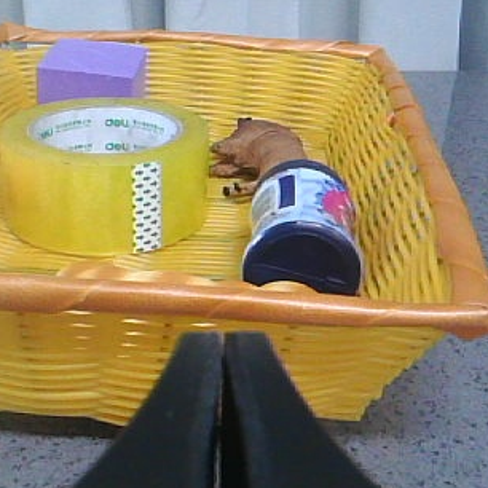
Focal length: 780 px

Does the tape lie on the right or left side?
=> left
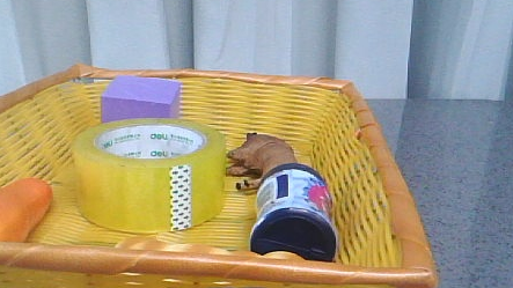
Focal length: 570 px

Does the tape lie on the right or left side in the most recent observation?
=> left
